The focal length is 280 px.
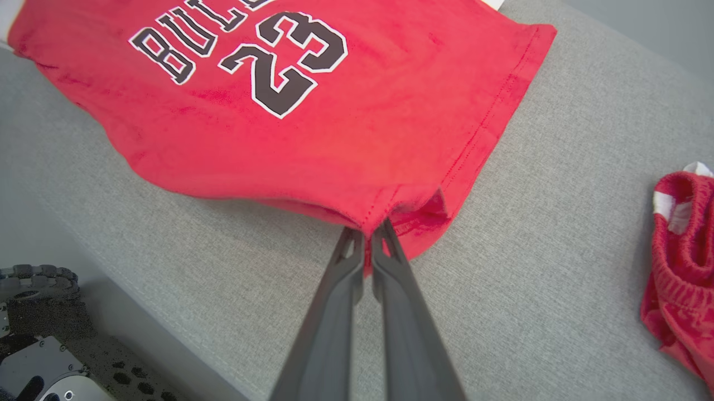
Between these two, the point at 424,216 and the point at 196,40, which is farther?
the point at 196,40

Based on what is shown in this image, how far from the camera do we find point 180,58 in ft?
0.736

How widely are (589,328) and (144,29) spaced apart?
0.417 m

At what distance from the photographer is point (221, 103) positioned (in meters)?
0.212

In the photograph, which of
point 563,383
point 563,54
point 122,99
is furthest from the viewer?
point 563,54

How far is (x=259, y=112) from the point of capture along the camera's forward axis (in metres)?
0.211

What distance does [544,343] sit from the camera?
0.176m

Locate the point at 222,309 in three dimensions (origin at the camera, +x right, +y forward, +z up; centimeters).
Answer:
(-9.3, 19.2, -7.9)

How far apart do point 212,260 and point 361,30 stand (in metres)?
0.223

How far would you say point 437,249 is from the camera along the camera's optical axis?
0.627 feet

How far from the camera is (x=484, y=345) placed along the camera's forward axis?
0.177 metres

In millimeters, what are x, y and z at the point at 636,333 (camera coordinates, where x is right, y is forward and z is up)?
(192, 178, -93)

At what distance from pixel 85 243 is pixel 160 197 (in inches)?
3.05

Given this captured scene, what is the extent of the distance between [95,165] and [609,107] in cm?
44.0

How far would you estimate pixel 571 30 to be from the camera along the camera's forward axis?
0.272m

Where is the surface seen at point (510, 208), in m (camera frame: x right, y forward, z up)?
(0.113, 0.200, -0.008)

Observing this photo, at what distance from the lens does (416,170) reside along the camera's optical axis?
0.655ft

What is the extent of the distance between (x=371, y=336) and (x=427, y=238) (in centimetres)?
7.4

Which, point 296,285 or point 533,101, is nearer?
point 296,285

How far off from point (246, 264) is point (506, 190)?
0.196 meters

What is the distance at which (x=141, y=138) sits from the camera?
0.641 ft

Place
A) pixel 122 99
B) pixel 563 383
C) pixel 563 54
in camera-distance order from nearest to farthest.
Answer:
1. pixel 563 383
2. pixel 122 99
3. pixel 563 54

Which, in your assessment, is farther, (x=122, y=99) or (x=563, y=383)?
(x=122, y=99)
